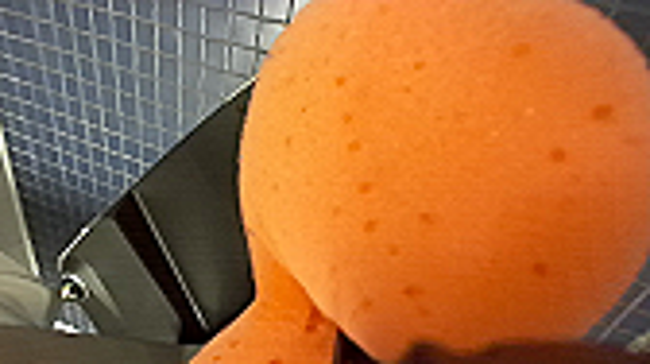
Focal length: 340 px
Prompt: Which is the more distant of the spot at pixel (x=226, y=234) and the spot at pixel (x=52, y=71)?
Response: The spot at pixel (x=52, y=71).

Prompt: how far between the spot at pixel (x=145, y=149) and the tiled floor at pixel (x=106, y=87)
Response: 5.9 inches.

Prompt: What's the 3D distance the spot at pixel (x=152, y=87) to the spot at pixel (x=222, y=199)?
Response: 15.9 inches.

